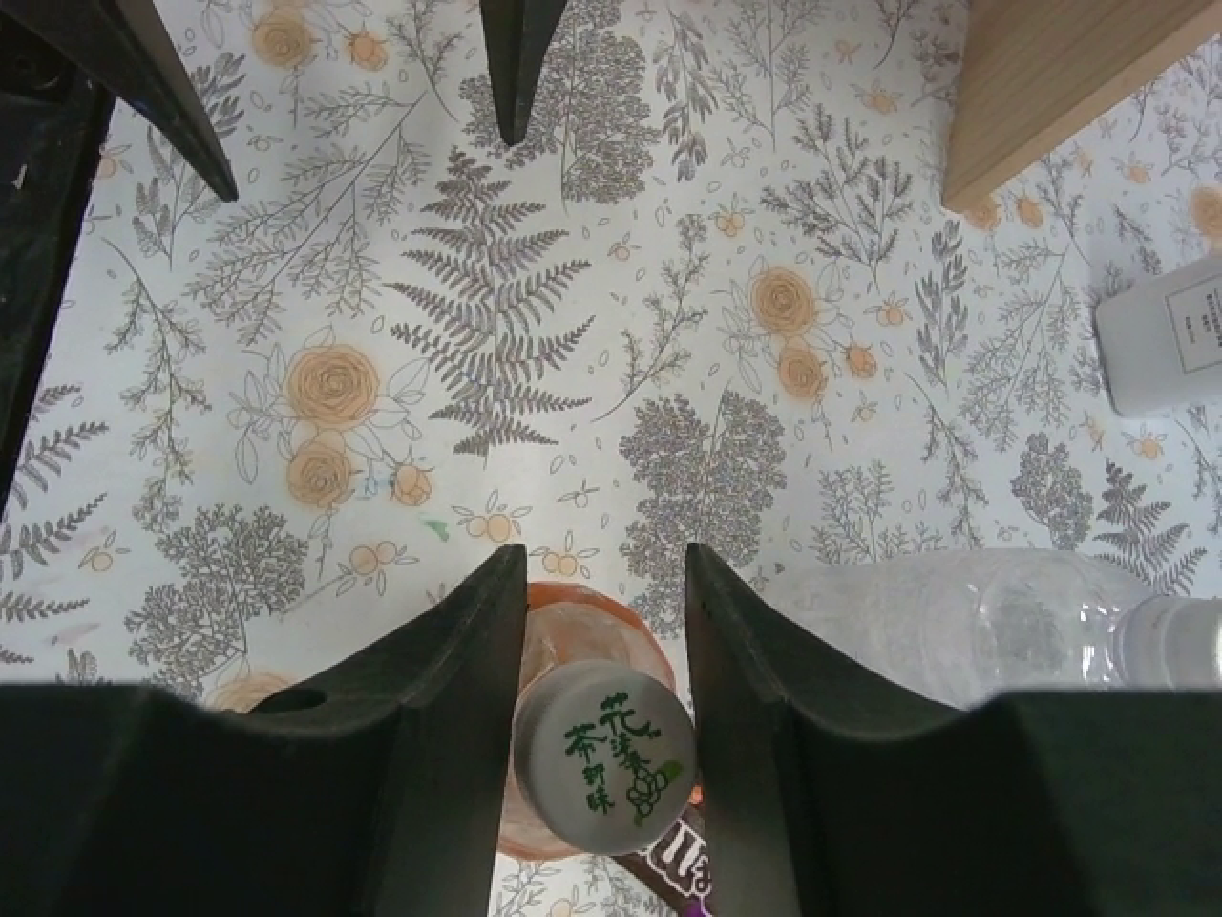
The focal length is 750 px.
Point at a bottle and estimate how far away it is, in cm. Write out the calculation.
Position in the image: (1159, 329)
Endpoints: (1156, 279), (1178, 403)
Size in the image = √((1178 − 1156)² + (403 − 279)²) = 126 px
Physical size ≈ 7.3 cm
Distance from the camera = focal length × physical size / size in the image = 750 × 7.3 / 126 = 43.5 cm
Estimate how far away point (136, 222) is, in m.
0.33
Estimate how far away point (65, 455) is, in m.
0.30
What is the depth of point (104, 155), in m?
0.33
